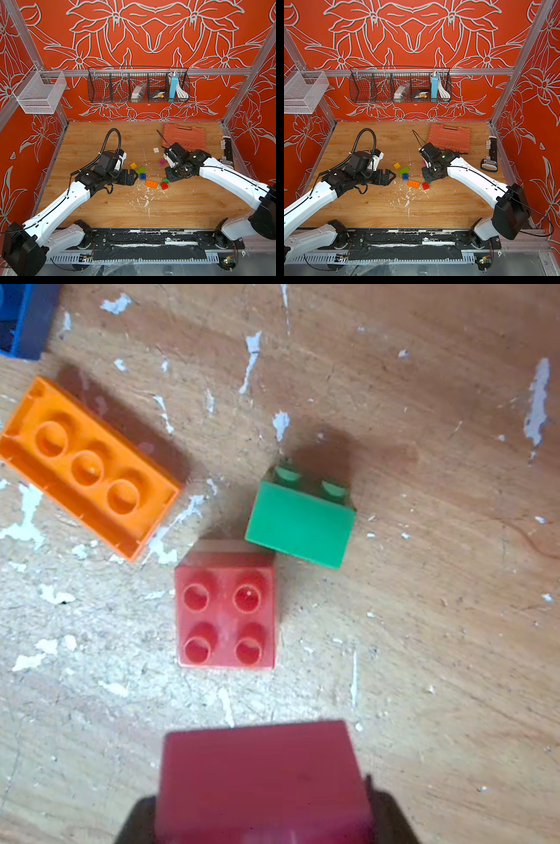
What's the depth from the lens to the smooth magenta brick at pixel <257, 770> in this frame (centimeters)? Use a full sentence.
The camera sees the smooth magenta brick at pixel <257, 770> at a depth of 9.2 cm.
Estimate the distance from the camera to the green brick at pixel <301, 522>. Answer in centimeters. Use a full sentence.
The estimated depth of the green brick at pixel <301, 522> from the camera is 18.5 cm.
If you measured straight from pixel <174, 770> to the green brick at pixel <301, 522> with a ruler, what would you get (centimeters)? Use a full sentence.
Going straight from pixel <174, 770> to the green brick at pixel <301, 522> covers 10.5 cm.
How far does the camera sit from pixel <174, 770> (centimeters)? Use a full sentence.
Pixel <174, 770> has a depth from the camera of 9.1 cm.
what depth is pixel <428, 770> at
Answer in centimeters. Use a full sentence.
From the lens, pixel <428, 770> is about 23.8 cm away.
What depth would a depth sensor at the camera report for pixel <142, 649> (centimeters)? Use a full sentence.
Seen from the camera, pixel <142, 649> lies at a depth of 23.3 cm.
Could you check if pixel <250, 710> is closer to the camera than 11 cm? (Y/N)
N
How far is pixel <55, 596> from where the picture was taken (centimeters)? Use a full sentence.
Seen from the camera, pixel <55, 596> lies at a depth of 22.9 cm.
